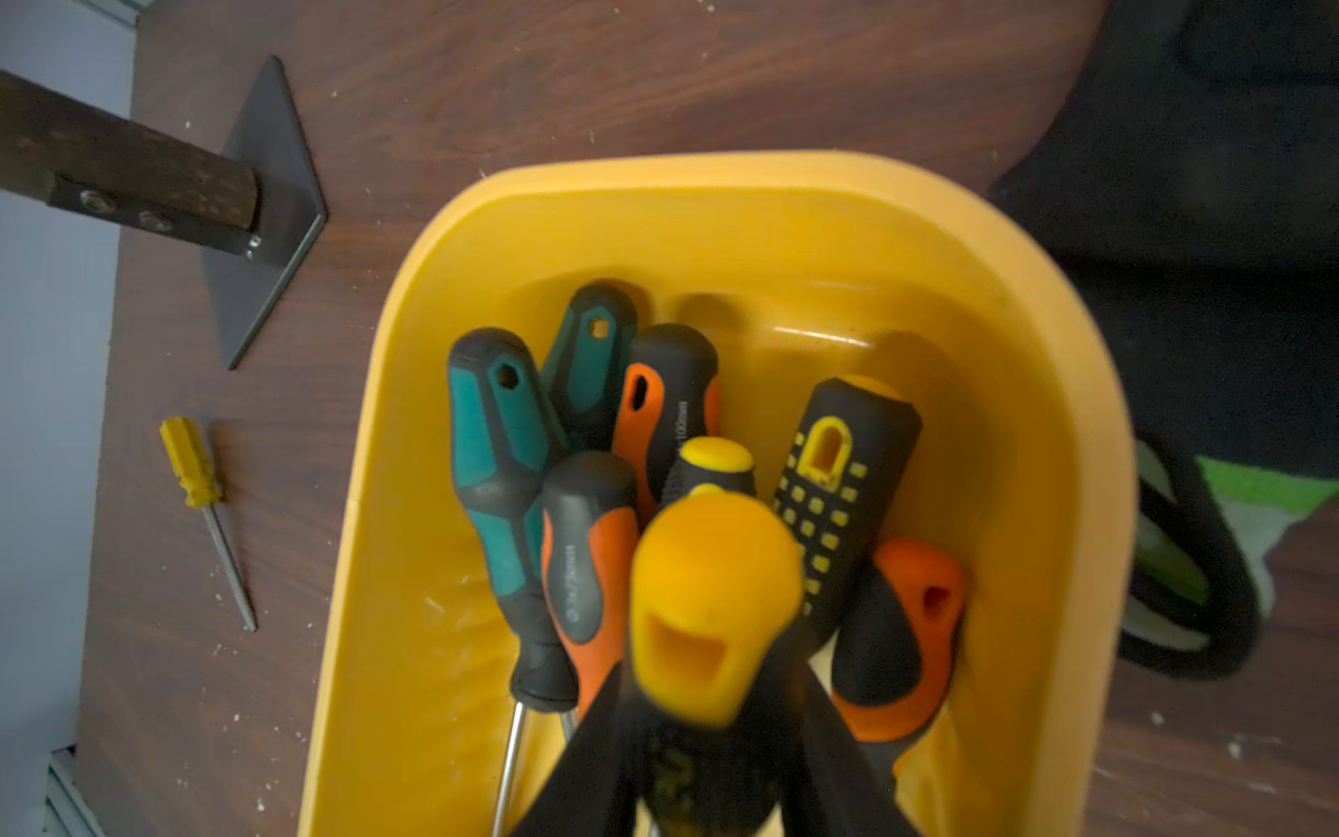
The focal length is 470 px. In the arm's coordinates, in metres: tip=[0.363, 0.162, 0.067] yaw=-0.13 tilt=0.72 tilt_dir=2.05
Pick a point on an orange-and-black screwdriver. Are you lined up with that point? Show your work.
Orange-and-black screwdriver: pixel (671, 393)
Spot straight below the gripper: (716, 691)
Offset right in the image ≈ -0.022 m
Offset up in the image ≈ 0.062 m
Image right, in the arm's axes = (cos(yaw), sin(yaw)) = (cos(-0.13), sin(-0.13)) = (0.992, -0.130)
Image up, in the arm's axes = (-sin(yaw), cos(yaw)) = (0.130, 0.992)
Move = offset right * image right + offset up * image up = -0.022 * (0.992, -0.130) + 0.062 * (0.130, 0.992) = (-0.014, 0.064) m
Goal = tip + move = (0.363, 0.162) + (-0.014, 0.064) = (0.349, 0.226) m
Distance to move = sqrt((-0.014)^2 + 0.064^2) = 0.066 m
Lined up (within 0.02 m)? 0.066 >= 0.02, so no
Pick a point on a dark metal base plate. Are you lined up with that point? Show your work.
Dark metal base plate: pixel (248, 280)
Spot straight below the gripper: (716, 691)
Offset right in the image ≈ -0.368 m
Offset up in the image ≈ 0.163 m
Image right, in the arm's axes = (cos(yaw), sin(yaw)) = (cos(-0.13), sin(-0.13)) = (0.992, -0.130)
Image up, in the arm's axes = (-sin(yaw), cos(yaw)) = (0.130, 0.992)
Move = offset right * image right + offset up * image up = -0.368 * (0.992, -0.130) + 0.163 * (0.130, 0.992) = (-0.344, 0.210) m
Goal = tip + move = (0.363, 0.162) + (-0.344, 0.210) = (0.019, 0.372) m
Distance to move = sqrt((-0.344)^2 + 0.210^2) = 0.403 m
Lined up (within 0.02 m)? 0.403 >= 0.02, so no
